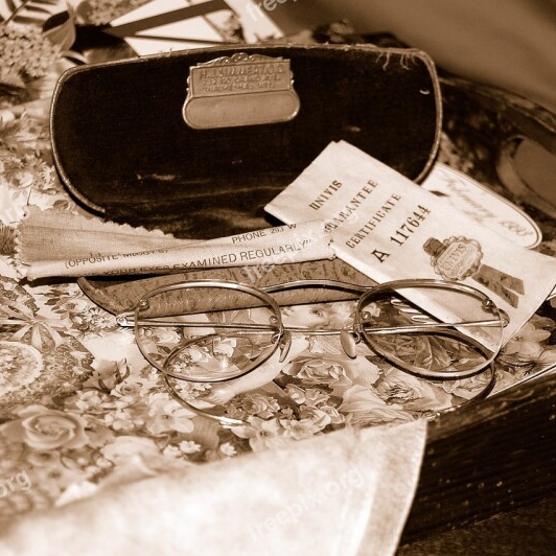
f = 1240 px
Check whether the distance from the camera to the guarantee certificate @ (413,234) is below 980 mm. yes
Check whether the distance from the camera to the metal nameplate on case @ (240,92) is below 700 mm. yes
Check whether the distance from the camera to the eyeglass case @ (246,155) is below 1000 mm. yes
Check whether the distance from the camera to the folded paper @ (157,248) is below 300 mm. no
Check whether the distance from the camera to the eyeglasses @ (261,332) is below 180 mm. no
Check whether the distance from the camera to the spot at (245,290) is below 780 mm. yes
